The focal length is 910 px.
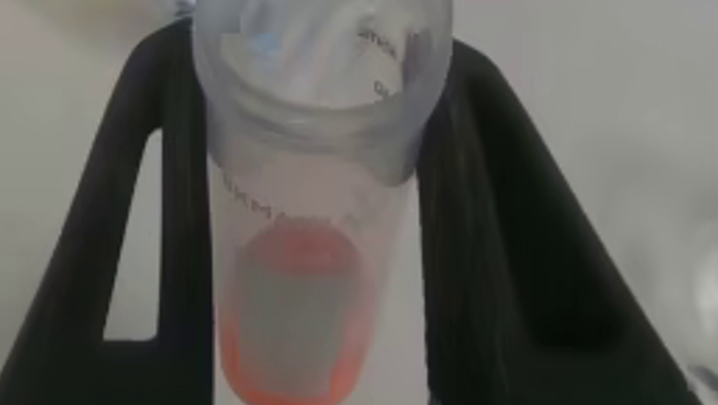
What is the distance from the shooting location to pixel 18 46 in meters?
0.360

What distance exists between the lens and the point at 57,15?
1.205ft

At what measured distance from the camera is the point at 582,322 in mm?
89

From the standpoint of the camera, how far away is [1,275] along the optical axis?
0.318 metres

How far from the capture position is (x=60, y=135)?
34.4 centimetres

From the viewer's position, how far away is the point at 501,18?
384 mm

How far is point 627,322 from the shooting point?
87 mm

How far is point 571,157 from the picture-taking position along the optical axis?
0.358m

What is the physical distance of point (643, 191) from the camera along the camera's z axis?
35.4 cm
